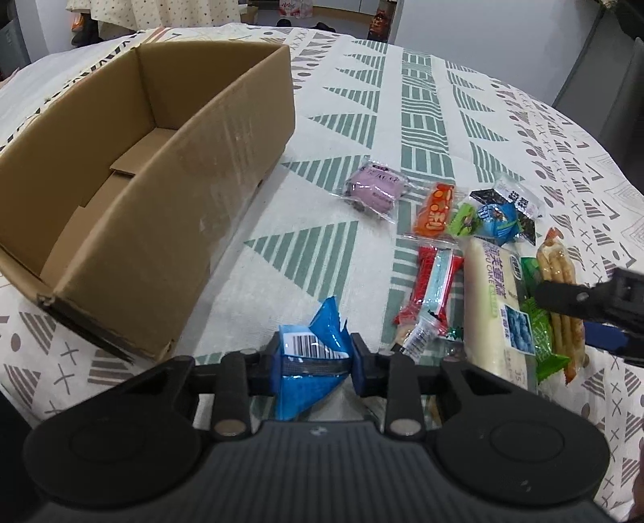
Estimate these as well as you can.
the surface at <184, 367> depth from viewpoint (inches): 3.4
distance between the surface at <67, 188> and the surface at <113, 148> (inches): 2.4
the surface at <102, 100> depth value (inches): 6.7
depth reading for the surface at <413, 330> (inches): 6.0
the surface at <437, 309> depth (inches): 6.6
